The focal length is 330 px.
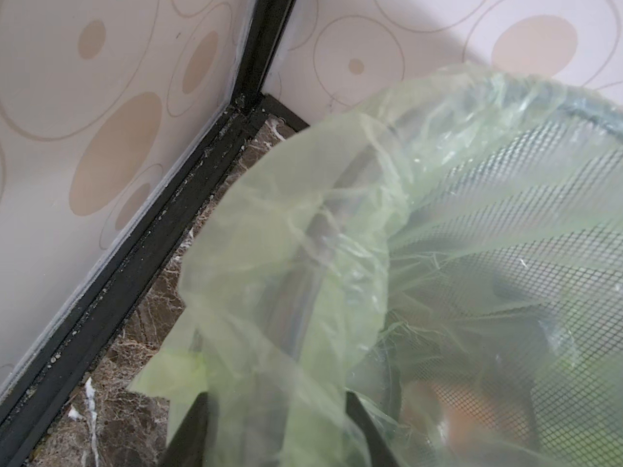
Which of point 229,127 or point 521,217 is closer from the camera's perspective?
point 521,217

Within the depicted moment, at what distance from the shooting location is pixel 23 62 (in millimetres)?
116

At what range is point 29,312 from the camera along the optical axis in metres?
0.244

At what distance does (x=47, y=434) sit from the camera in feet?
0.829

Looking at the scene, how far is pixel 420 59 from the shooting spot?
33.8cm

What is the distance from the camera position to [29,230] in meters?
0.182

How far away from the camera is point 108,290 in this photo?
1.100ft

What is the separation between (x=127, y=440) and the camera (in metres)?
0.275

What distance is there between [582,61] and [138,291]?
439mm

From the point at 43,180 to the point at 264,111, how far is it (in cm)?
31.2

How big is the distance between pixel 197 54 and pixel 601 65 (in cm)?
33.2

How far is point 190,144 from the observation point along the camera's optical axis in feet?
1.322

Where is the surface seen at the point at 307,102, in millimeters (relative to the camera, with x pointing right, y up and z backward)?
(-7, 164, -435)

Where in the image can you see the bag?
(282, 337)

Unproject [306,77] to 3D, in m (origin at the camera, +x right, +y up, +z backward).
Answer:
(-0.008, 0.182, -0.405)

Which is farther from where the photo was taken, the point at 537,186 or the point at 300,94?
the point at 300,94

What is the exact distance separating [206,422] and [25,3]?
0.144 m
